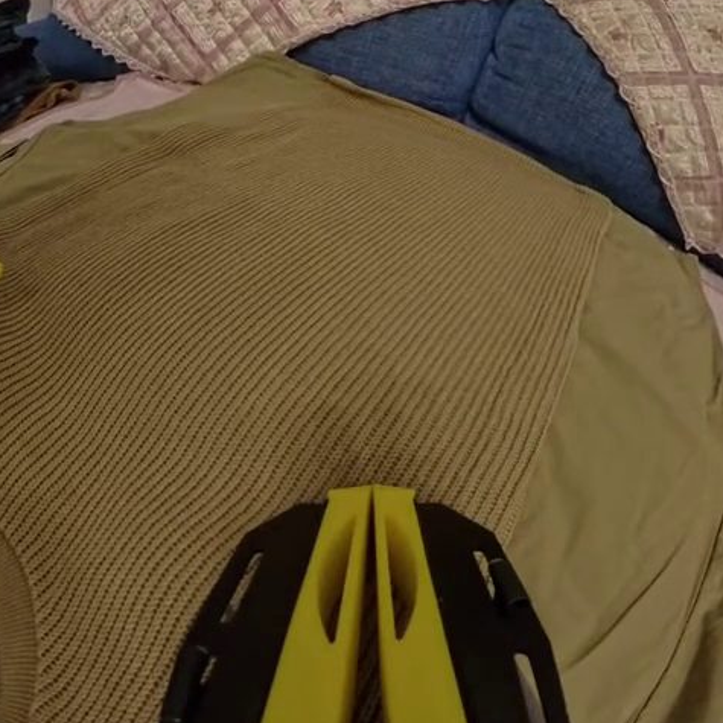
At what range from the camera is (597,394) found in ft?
0.91

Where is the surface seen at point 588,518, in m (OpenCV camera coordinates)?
(0.129, 0.081, 0.208)

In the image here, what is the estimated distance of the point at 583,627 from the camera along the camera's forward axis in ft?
0.56

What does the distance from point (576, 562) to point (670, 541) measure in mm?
78

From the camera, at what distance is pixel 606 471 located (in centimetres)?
23.2

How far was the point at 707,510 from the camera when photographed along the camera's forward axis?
22.1cm

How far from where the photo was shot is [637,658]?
16.2 cm

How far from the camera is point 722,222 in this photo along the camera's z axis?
1.724 feet

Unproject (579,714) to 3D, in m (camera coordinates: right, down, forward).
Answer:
(0.111, 0.167, 0.144)

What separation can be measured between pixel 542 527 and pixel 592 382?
0.433ft

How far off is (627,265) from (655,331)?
12.3cm

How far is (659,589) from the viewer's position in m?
0.18

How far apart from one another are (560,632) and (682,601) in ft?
0.31

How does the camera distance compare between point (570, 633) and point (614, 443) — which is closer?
point (570, 633)

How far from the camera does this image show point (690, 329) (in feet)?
1.29

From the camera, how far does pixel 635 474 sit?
0.23 metres

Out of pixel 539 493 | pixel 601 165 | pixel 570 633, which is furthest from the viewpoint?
pixel 601 165

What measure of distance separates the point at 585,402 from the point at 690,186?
0.53 meters

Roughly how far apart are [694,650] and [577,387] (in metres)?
0.19

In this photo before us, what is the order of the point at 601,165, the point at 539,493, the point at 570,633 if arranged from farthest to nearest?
the point at 601,165 > the point at 539,493 > the point at 570,633

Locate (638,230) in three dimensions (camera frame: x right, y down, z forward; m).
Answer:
(0.390, -0.216, 0.551)

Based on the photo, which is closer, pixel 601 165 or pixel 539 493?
pixel 539 493
